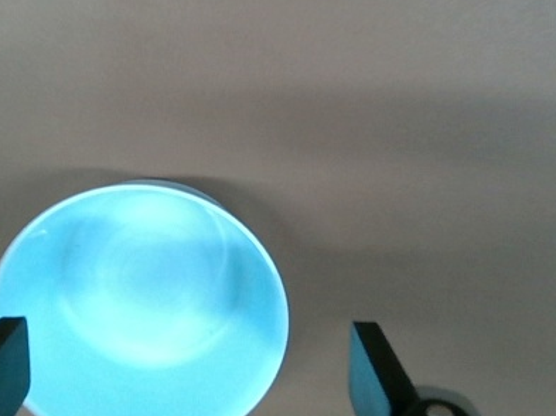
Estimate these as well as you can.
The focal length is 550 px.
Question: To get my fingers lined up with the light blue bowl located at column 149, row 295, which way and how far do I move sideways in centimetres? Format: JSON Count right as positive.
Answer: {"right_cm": -2.7}

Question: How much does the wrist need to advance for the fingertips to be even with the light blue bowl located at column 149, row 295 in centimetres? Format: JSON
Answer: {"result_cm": 9.6}

